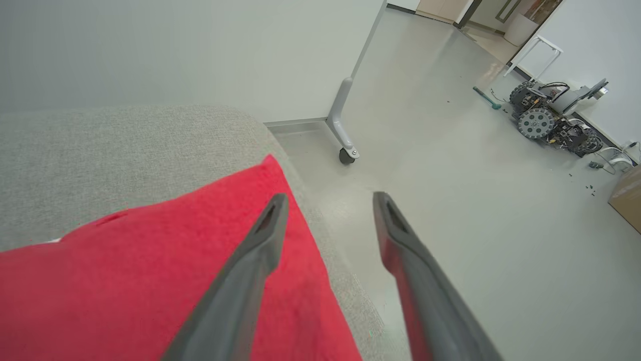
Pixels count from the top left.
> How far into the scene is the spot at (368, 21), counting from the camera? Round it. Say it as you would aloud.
Twenty-seven inches
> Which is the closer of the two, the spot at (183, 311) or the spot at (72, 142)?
The spot at (183, 311)
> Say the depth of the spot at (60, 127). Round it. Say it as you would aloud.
Ten inches
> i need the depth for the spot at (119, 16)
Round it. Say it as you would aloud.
Seventeen inches
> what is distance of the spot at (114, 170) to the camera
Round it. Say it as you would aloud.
Nine inches
